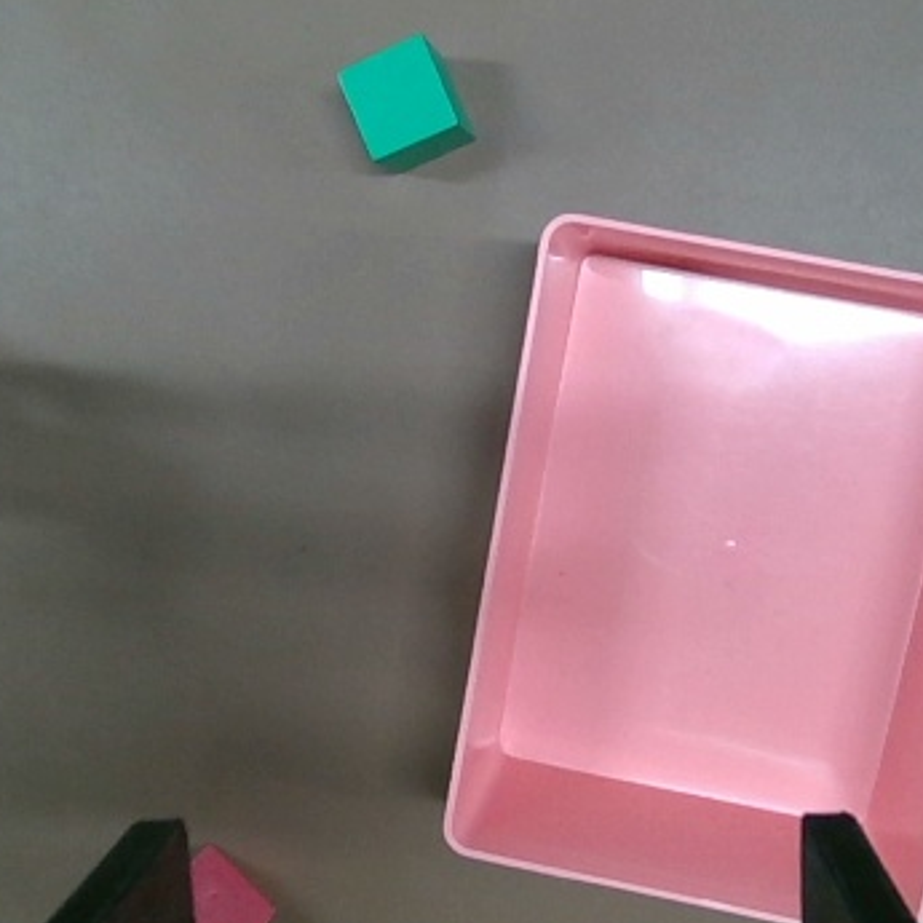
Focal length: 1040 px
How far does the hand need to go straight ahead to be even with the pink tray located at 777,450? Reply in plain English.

Measured along the approach axis, the fingertips are short of the pink tray located at 777,450 by 41.3 centimetres.

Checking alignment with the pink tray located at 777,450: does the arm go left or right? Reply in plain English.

The lateral correction needed for the pink tray located at 777,450 is to the right.

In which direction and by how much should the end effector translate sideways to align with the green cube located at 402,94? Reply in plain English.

Measured left/right from the fingertips, the green cube located at 402,94 sits 6.7 centimetres to the left.

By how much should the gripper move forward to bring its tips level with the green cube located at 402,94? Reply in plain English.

Looking down the gripper's axis, the fingertips are behind the green cube located at 402,94 by 38.3 centimetres.

